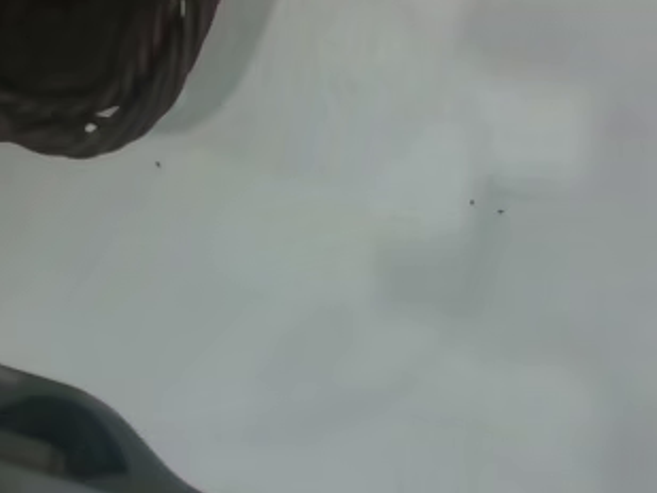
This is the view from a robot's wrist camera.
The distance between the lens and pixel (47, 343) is 17.8 inches.
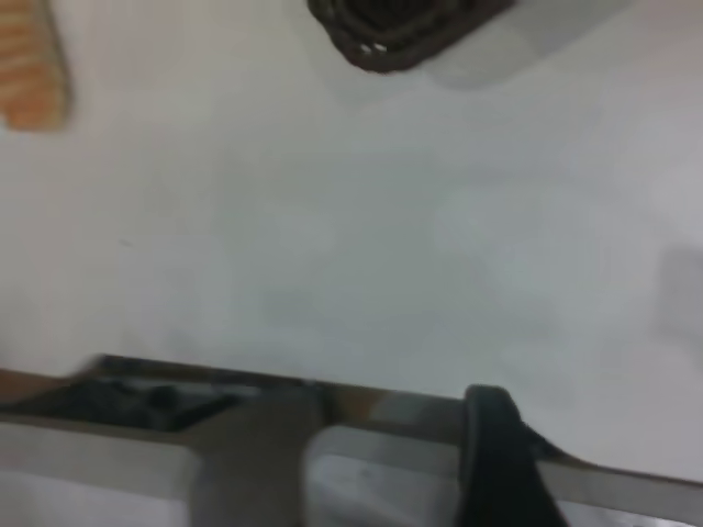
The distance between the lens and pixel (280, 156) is 16.4 inches.
